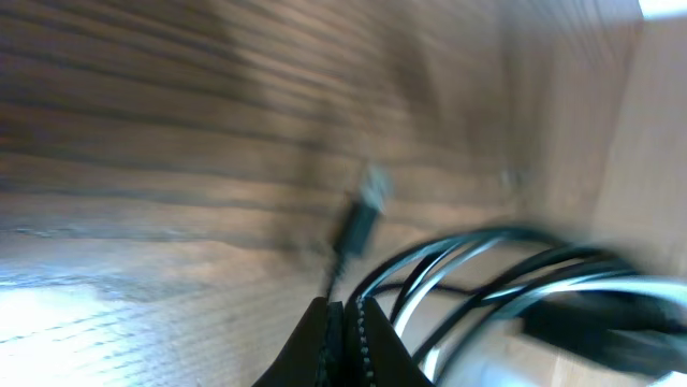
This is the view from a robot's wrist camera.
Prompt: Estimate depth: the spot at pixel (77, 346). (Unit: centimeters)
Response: The spot at pixel (77, 346) is at a depth of 10.9 centimeters.

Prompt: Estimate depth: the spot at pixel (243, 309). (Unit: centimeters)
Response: The spot at pixel (243, 309) is at a depth of 15.1 centimeters.

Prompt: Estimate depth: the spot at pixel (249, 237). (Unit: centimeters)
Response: The spot at pixel (249, 237) is at a depth of 14.6 centimeters.

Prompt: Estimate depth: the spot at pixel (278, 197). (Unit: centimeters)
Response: The spot at pixel (278, 197) is at a depth of 15.2 centimeters.

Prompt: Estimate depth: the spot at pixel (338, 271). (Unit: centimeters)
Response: The spot at pixel (338, 271) is at a depth of 19.1 centimeters.

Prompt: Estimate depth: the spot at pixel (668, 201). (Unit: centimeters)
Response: The spot at pixel (668, 201) is at a depth of 64.4 centimeters.

